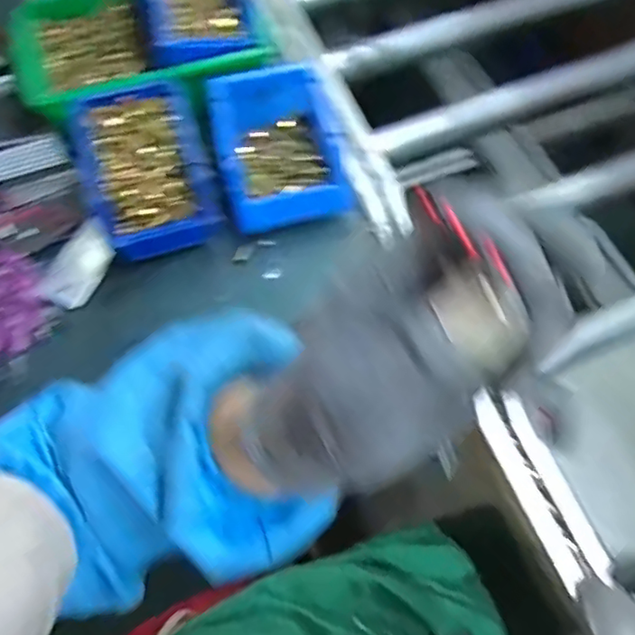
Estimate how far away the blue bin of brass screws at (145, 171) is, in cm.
57.2
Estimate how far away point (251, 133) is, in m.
0.553
